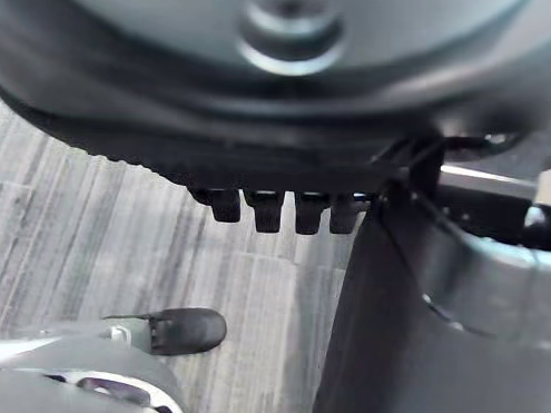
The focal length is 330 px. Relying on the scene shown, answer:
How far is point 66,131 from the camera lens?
6.0 cm

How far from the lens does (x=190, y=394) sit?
0.520 m

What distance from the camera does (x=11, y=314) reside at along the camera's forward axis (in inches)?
19.87

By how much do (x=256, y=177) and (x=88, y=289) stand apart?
56.1 centimetres

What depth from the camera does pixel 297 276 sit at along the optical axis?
2.002ft

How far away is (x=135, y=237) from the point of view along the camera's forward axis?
57.1 cm

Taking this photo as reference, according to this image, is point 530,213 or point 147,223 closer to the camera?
point 530,213

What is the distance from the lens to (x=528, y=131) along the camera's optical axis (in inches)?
1.85

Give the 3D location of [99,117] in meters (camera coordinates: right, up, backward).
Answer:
(-0.027, 0.013, -0.055)

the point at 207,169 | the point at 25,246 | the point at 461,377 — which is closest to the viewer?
the point at 461,377

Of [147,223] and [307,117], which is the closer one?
[307,117]

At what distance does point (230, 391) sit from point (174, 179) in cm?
55.2

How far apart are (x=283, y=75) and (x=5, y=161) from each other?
66.8 centimetres

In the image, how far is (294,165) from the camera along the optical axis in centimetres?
6.1

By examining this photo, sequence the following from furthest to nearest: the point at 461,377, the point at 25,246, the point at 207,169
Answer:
the point at 25,246 > the point at 207,169 > the point at 461,377

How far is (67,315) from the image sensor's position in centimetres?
51.9

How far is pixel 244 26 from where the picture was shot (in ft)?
0.149

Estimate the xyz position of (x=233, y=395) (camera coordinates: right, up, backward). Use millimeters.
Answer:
(-72, -317, -532)

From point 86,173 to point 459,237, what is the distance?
0.639m

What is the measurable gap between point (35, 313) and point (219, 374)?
294 mm

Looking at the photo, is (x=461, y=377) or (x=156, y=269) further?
(x=156, y=269)

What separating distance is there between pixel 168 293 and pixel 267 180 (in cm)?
53.4

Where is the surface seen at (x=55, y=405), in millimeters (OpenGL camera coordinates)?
(-62, -56, -93)
